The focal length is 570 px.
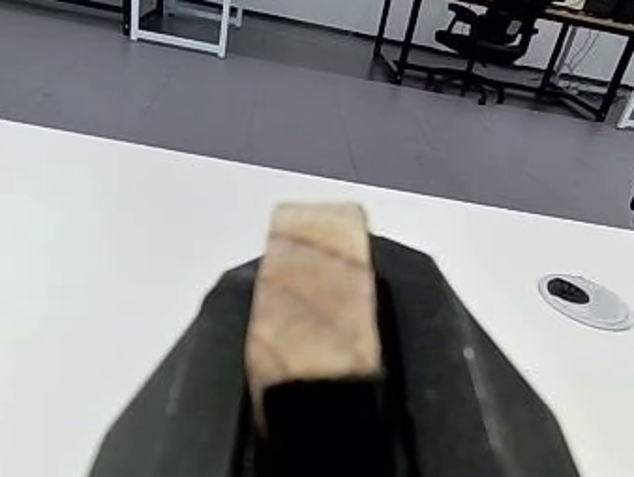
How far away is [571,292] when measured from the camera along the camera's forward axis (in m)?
0.36

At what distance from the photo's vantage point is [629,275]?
0.39 metres

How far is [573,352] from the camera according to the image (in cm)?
30.9

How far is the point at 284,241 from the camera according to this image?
0.08 meters

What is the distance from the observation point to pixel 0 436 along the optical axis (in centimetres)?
19.7

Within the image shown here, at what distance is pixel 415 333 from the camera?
0.214ft

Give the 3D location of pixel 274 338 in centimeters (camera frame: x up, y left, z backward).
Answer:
(-1.1, 0.5, -6.3)

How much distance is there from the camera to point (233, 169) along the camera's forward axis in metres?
0.42

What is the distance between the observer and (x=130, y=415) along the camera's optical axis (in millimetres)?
60

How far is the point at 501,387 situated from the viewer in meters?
0.06

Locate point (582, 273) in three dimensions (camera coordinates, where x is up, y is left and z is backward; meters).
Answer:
(-0.023, -0.175, -0.384)

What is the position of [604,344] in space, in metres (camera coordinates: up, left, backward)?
(-0.059, -0.158, -0.321)
